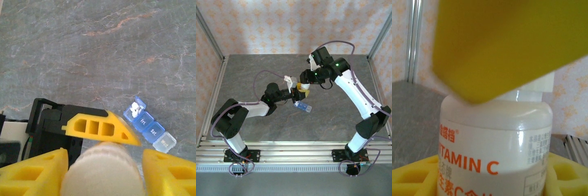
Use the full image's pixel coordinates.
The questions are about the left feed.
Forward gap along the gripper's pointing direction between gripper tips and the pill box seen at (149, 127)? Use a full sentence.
The fingertips would draw level with the pill box seen at (149, 127) after a forward move of 19.0 centimeters.

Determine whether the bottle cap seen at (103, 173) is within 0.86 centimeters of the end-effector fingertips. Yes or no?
No.

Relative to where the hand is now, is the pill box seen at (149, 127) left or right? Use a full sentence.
To bring the tool in line with the pill box seen at (149, 127), nudge it right.

